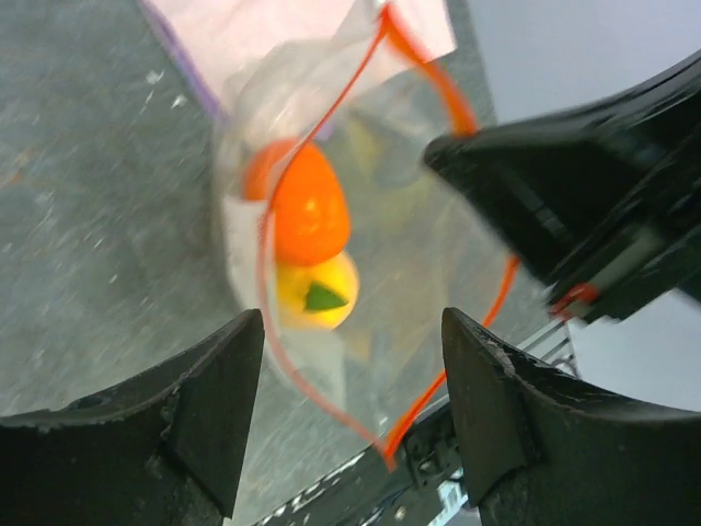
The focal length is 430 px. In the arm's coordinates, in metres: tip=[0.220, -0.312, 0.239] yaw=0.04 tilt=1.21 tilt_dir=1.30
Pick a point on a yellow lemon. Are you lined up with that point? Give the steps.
Yellow lemon: at (318, 295)
Going straight down, the gripper lands at: (161, 340)
Gap right in the image ~ 0.067 m
Gap up in the image ~ 0.027 m
Image right, in the arm's axes = (cos(yaw), sin(yaw)) = (cos(0.04), sin(0.04)) = (0.999, 0.040)
Image up, in the arm's axes = (-sin(yaw), cos(yaw)) = (-0.040, 0.999)
Move = gap right * image right + gap up * image up = 0.067 * (0.999, 0.040) + 0.027 * (-0.040, 0.999) = (0.066, 0.030) m
New position = tip + move = (0.220, -0.312) + (0.066, 0.030) = (0.286, -0.282) m
Length of the move = sqrt(0.066**2 + 0.030**2) = 0.072 m
Lined up (within 0.02 m)? 0.072 >= 0.02, so no
